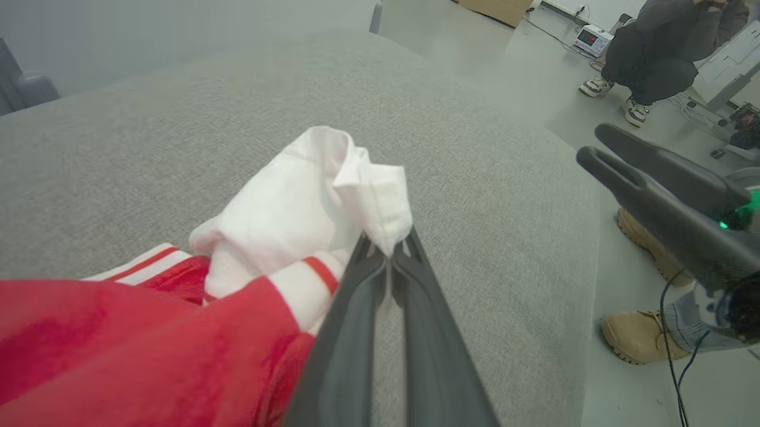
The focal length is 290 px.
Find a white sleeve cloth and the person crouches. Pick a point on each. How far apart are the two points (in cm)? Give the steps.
White sleeve cloth: pixel (308, 201), depth ≈ 13.1 cm
Person crouches: pixel (658, 54), depth ≈ 146.1 cm
Offset across the image ≈ 170.8 cm
Depth offset = 146.1 - 13.1 = 133.0 cm
Distance = sqrt(offset across the image^2 + depth offset^2) = sqrt(170.8^2 + 133.0^2) = 216.5 cm
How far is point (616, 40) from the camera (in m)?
1.596
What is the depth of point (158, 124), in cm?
22.8
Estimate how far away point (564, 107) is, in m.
1.575
